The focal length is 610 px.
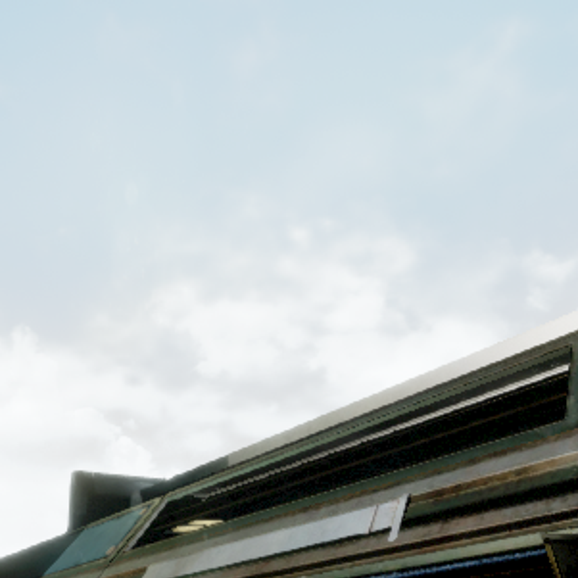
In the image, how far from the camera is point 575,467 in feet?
7.70

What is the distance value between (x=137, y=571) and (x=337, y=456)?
159 centimetres

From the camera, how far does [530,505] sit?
2315 mm

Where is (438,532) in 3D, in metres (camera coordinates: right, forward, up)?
(0.55, 2.50, -0.93)

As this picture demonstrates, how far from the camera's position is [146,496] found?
877 cm

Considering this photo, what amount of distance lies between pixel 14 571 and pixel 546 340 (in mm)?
5637

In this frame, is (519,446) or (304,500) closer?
(519,446)

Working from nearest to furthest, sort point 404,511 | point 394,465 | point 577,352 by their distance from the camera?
point 404,511, point 577,352, point 394,465

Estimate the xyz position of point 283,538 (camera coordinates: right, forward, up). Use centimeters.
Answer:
(-5, 322, -127)

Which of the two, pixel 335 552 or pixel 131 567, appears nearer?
pixel 335 552

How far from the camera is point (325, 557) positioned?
284cm

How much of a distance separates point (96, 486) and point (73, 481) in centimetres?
35

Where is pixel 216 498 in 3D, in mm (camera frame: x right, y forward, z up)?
(-674, 5451, -1833)

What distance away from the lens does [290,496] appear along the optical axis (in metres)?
9.06

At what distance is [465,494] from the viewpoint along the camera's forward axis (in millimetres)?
2606

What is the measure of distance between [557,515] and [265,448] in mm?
5353

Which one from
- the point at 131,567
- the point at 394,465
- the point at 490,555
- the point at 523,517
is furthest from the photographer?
the point at 394,465

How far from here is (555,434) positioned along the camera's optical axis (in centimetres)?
258

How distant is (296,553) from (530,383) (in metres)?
1.63

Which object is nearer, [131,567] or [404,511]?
[404,511]

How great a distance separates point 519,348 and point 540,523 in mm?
3411

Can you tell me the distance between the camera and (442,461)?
9.59ft

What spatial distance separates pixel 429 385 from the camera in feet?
19.6
